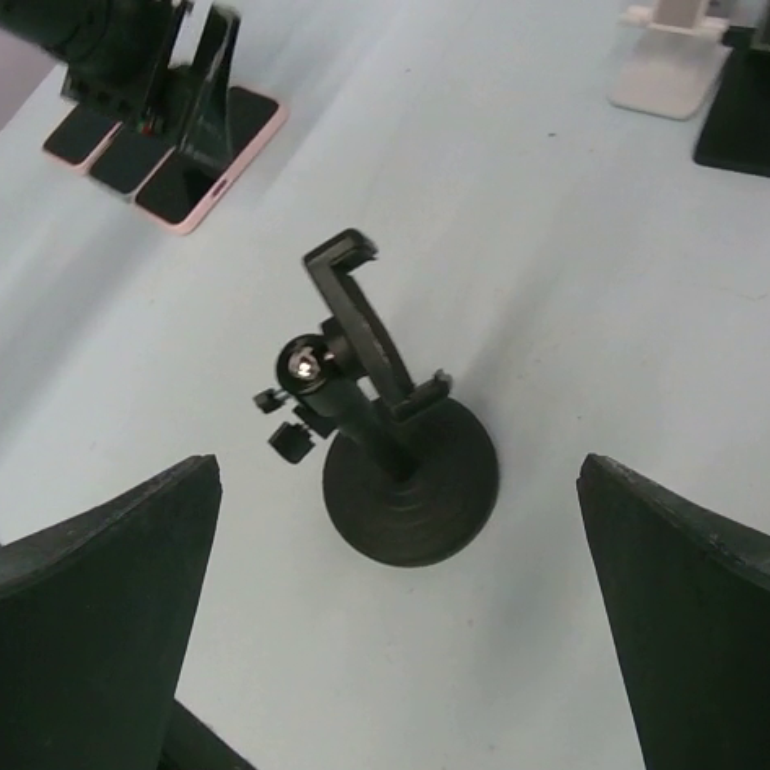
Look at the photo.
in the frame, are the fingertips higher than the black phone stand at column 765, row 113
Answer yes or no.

No

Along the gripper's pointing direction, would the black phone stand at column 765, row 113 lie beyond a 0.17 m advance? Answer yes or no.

Yes

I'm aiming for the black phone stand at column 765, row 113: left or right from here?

Right

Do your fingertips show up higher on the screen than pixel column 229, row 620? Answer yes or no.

Yes

